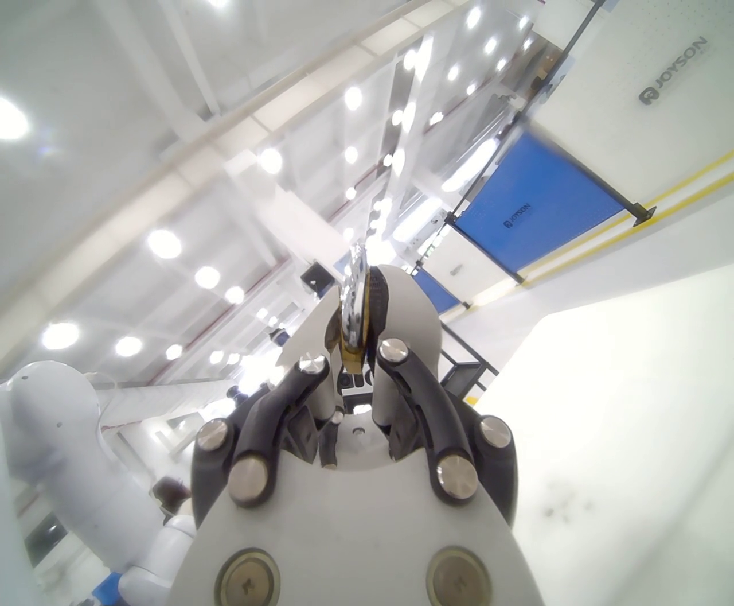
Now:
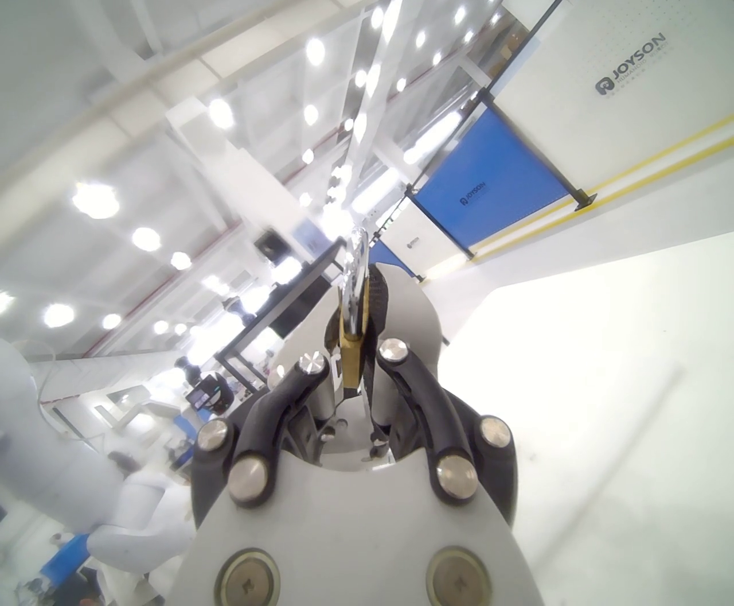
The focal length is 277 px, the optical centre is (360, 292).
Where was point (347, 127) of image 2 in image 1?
[386, 163]
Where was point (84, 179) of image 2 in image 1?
[154, 225]
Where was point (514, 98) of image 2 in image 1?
[554, 116]
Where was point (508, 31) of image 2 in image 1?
[542, 54]
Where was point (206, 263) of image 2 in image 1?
[258, 296]
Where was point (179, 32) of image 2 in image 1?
[234, 94]
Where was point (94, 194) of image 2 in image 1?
[162, 238]
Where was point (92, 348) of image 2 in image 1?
[155, 376]
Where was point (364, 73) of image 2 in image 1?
[401, 112]
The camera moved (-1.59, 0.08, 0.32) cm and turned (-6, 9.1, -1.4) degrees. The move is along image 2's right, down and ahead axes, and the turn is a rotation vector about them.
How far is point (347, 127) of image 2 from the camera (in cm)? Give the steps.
Match in image 1: (386, 163)
Lens distortion: small
Corrected for the turn = (386, 163) rotated by (6, -9.1, 1.4) degrees = (346, 126)
Parallax in x = 346 - 347 = -1 px, too small to triangulate
Estimated depth: about 476.2 cm
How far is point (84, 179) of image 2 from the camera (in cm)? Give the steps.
Match in image 1: (154, 225)
Lens distortion: too large to triangulate
Estimated depth: about 189.0 cm
